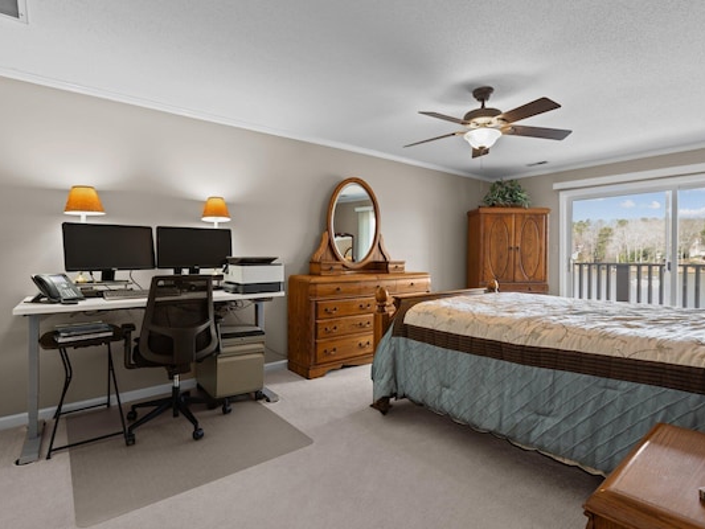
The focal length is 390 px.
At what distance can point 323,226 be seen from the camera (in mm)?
4379

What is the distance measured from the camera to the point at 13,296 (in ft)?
8.87

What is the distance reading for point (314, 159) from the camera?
4.25 metres

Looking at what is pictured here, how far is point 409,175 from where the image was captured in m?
5.17

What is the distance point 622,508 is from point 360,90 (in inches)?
112

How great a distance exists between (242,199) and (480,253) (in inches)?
132

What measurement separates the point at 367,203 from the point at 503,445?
9.80ft

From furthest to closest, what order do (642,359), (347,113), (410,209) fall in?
(410,209), (347,113), (642,359)

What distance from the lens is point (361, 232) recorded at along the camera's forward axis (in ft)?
15.1

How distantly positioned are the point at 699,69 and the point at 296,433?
3548mm

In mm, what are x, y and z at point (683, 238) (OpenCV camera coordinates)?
(3816, -299, 4555)

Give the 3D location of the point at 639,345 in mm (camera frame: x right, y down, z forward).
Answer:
(1304, 369, 1796)

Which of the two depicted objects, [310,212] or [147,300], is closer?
[147,300]

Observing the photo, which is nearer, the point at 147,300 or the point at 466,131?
the point at 147,300

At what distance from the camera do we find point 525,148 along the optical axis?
4496 millimetres

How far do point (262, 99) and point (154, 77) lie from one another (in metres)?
0.78

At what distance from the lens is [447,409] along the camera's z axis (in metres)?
2.51

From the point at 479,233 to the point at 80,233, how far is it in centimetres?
460

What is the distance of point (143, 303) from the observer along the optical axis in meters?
2.52

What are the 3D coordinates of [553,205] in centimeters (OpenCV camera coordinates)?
(283, -83, 556)

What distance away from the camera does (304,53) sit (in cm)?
243

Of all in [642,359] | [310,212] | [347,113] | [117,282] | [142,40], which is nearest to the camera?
[642,359]

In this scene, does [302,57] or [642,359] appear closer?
[642,359]
